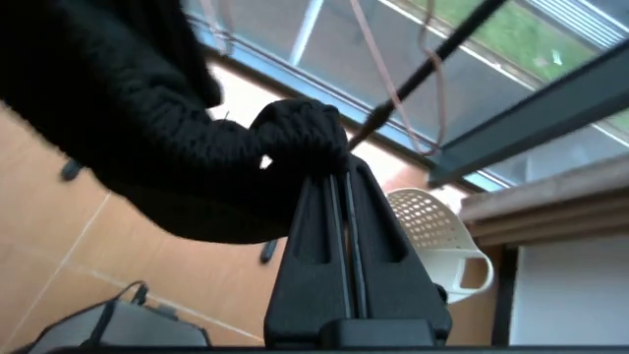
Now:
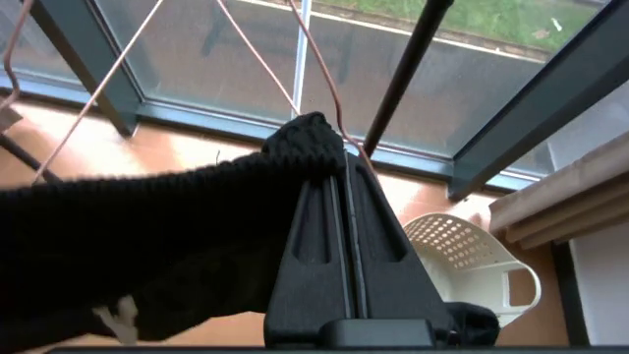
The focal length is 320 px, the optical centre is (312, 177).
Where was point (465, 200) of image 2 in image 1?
[441, 188]
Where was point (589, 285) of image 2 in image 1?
[525, 288]
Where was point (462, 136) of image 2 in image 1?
[458, 127]
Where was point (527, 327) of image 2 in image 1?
[462, 312]
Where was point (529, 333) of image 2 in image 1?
[463, 318]
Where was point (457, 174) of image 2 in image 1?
[441, 163]
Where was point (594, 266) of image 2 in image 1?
[535, 273]
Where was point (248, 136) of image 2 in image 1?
[252, 69]
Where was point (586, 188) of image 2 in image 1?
[557, 200]
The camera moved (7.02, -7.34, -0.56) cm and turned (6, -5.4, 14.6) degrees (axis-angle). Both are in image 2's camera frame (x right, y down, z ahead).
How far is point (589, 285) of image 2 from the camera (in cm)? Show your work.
In image 1: (525, 288)
Lens distortion: small
Corrected for the turn = (525, 288) rotated by (-6, 5.4, -14.6) degrees = (609, 268)
Parallax in x = 609 − 589 = 20 px
Pixels from centre = 609 − 312 = 297 px
Depth = (focal length × move right − pixels from centre × move ahead) / parallax = (320 × 7.02 − 297 × (-0.56)) / 20 = (2246.4 − (-166.32)) / 20 = 2412.72 / 20 = 120.6 cm
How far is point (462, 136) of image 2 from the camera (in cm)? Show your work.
In image 1: (458, 127)
Lens distortion: small
Corrected for the turn = (458, 127) rotated by (-6, 5.4, -14.6) degrees = (479, 119)
Parallax in x = 479 − 462 = 17 px
Pixels from centre = 479 − 312 = 167 px
Depth = (focal length × move right − pixels from centre × move ahead) / parallax = (320 × 7.02 − 167 × (-0.56)) / 17 = (2246.4 − (-93.52)) / 17 = 2339.92 / 17 = 137.6 cm
